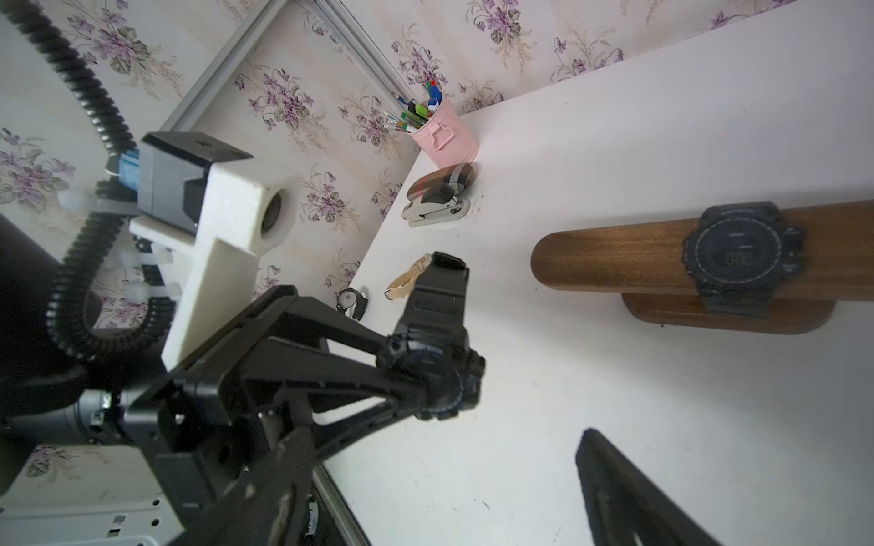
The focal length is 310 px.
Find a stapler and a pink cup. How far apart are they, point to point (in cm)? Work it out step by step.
Stapler: at (435, 205), depth ≈ 55.1 cm
Pink cup: at (444, 139), depth ≈ 55.8 cm
Gap in the image plane ≈ 11.5 cm
Depth gap = 55.8 - 55.1 = 0.7 cm
Total distance = sqrt(gap in the image plane^2 + depth gap^2) = sqrt(11.5^2 + 0.7^2) = 11.5 cm
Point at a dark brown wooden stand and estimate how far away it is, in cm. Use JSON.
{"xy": [623, 258], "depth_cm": 24.0}
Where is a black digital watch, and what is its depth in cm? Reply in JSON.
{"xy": [742, 251], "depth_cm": 18.4}
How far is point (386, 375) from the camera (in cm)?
14.8
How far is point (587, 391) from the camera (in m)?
0.290
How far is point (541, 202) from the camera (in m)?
0.438
